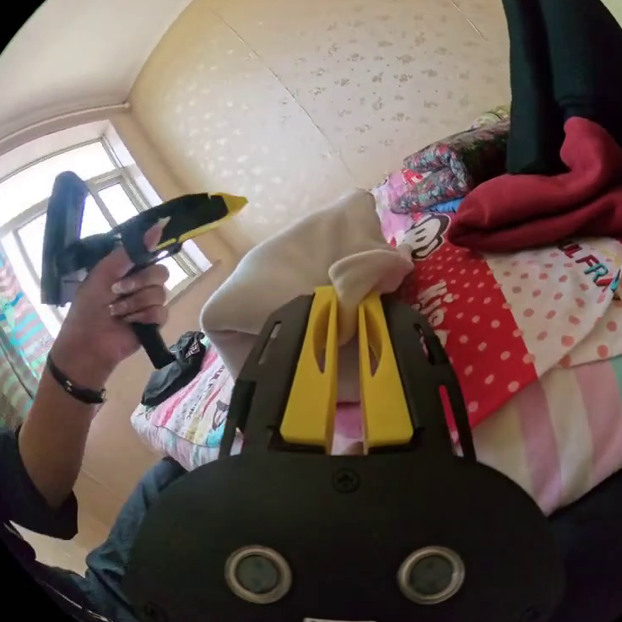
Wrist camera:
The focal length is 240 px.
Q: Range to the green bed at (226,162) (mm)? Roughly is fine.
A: This photo doesn't show any green bed.
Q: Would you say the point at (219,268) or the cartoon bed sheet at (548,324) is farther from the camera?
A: The point at (219,268) is further away.
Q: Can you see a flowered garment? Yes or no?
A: Yes
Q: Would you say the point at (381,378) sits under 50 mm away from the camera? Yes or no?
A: No
